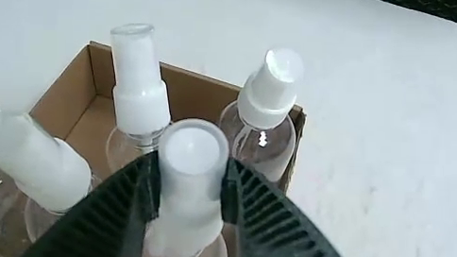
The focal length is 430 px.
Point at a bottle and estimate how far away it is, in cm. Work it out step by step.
Pixel: (143, 115)
Edge pixels: (113, 97), (167, 99)
Span in pixels = sqrt((167 - 113)**2 + (99 - 97)**2) = 54 px
Physical span ~ 2.5 cm
Distance = focal length * physical span / span in pixels = 430 * 2.5 / 54 = 19.9 cm
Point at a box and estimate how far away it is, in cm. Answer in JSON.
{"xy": [76, 111], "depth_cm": 33.1}
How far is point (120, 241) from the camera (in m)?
0.10
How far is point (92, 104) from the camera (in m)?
0.35
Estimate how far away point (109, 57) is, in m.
0.31
